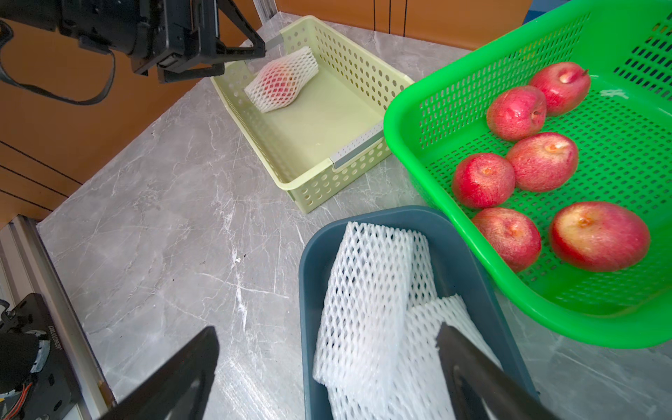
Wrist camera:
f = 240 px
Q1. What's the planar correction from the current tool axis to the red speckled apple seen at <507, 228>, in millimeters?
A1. Right: 169 mm, down: 31 mm

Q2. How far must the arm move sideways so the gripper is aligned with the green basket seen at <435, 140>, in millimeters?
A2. Right: 147 mm

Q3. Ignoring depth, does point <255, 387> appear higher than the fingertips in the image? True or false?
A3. False

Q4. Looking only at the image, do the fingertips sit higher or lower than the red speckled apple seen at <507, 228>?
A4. Lower

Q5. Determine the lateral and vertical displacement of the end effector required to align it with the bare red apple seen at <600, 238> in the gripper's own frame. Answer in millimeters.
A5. Right: 233 mm, down: 27 mm

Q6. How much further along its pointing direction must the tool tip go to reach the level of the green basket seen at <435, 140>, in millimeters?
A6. 273 mm

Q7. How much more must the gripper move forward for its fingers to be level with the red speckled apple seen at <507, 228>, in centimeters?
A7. 13.0 cm

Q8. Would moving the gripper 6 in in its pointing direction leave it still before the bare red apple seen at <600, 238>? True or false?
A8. False

